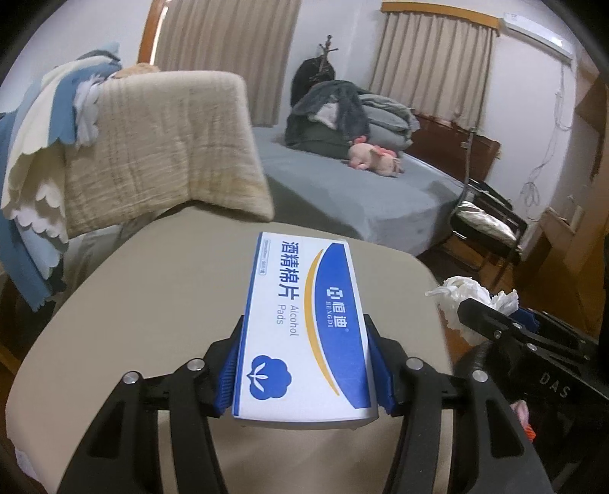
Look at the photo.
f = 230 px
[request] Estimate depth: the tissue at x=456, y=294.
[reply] Its depth is about 14.4 cm.
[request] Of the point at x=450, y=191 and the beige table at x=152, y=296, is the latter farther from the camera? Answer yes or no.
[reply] no
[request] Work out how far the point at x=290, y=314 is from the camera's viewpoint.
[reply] 10.0 cm.
